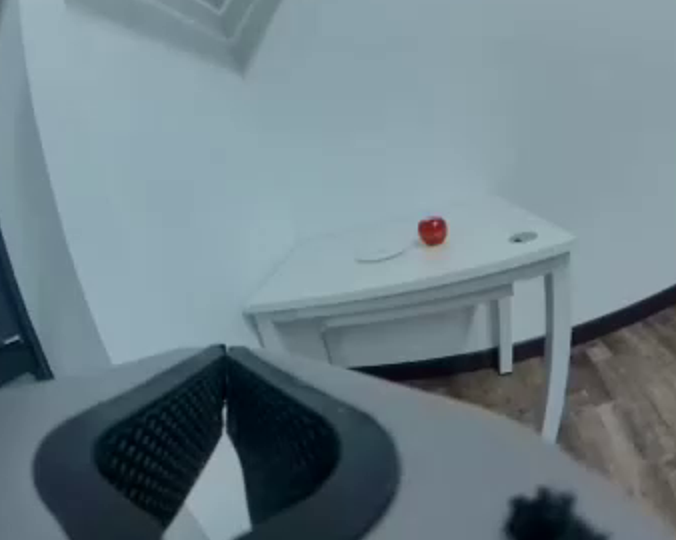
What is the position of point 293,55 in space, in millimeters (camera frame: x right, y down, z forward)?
(-133, -880, 1052)

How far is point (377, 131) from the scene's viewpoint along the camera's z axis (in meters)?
1.134

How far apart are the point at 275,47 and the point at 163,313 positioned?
115.7cm

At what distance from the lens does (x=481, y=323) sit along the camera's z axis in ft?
4.406

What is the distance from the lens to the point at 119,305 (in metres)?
0.404

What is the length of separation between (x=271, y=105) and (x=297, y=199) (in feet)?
1.404

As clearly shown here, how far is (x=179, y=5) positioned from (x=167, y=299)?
1.052 metres

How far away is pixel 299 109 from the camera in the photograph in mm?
1138

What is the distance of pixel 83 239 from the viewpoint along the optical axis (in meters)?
0.340

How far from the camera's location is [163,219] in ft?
1.908

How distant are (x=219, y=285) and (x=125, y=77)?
585 mm

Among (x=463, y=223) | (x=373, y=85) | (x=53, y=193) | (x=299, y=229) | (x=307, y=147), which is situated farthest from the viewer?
(x=299, y=229)

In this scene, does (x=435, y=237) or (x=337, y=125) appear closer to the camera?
(x=435, y=237)

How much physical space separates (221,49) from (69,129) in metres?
0.956

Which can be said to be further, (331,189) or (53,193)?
(331,189)

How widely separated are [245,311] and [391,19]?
118.0 centimetres

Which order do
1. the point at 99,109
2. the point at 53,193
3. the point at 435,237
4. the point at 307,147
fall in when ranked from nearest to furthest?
the point at 53,193 → the point at 99,109 → the point at 435,237 → the point at 307,147

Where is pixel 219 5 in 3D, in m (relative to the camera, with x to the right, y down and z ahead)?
(-0.464, -1.213, 0.974)

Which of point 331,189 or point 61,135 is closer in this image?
point 61,135

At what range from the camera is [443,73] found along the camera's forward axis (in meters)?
1.018

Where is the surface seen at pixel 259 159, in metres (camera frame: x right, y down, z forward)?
(-0.295, -0.432, 1.107)

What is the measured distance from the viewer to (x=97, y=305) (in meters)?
0.360

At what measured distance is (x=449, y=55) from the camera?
0.989 metres
